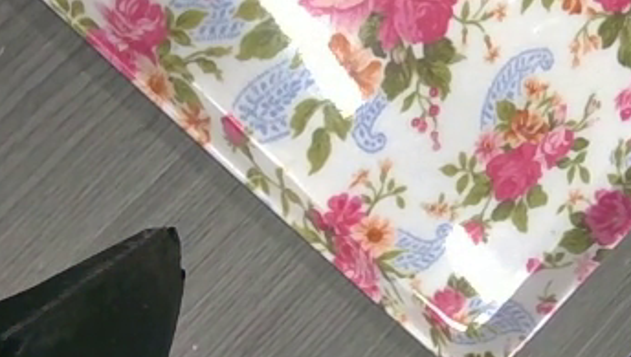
Q: hey which is further back, the surface at <21, 185> or the surface at <496, 253>
Return JSON.
A: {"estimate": "surface at <496, 253>"}
Q: farther from camera: the surface at <554, 119> or the surface at <380, 2>? Return JSON.
A: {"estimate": "surface at <554, 119>"}
Q: what is distance of the surface at <586, 198> to the camera
Give it in centimeters. Return JSON.
A: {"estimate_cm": 32.5}
Q: Verify: the surface at <303, 279> has smaller depth from the camera than the surface at <87, 41>. Return JSON.
A: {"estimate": false}
